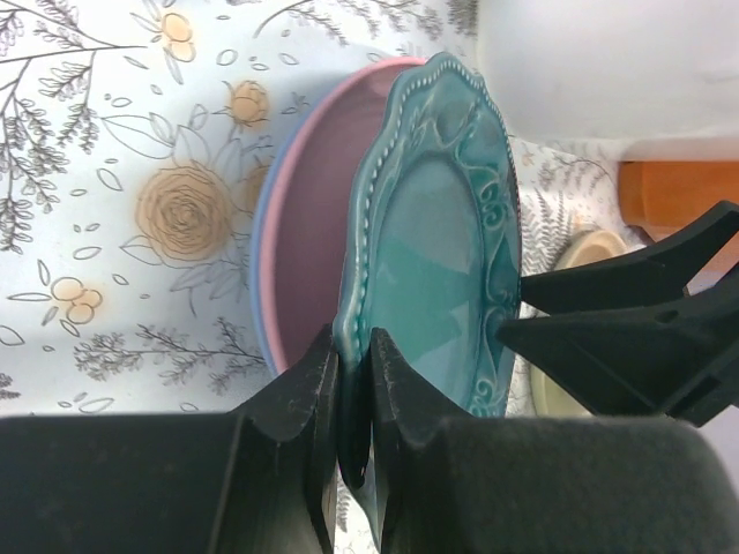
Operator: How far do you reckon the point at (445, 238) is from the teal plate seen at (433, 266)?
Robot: 1.6 cm
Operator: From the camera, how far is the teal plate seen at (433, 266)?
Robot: 22.0 cm
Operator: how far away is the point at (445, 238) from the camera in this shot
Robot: 22.4 cm
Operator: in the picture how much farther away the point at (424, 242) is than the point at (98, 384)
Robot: 4.2 cm
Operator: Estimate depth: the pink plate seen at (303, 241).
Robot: 19.7 cm
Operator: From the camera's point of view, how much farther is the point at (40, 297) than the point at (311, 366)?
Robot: 5.0 cm
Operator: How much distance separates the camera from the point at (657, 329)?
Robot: 20.2 cm
